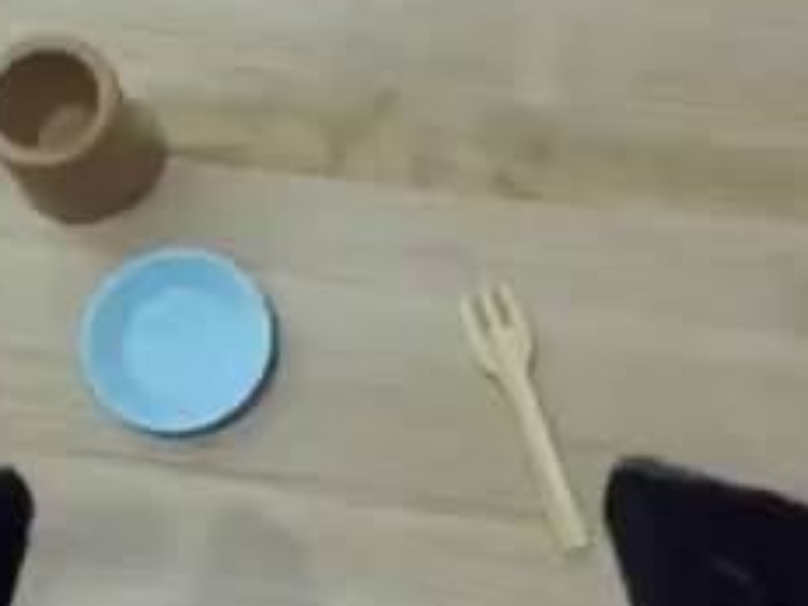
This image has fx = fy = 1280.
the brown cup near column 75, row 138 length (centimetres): 7.8
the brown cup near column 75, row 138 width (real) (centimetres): 5.4
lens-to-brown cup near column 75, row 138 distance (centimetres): 49.8
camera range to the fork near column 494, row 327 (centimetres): 51.8
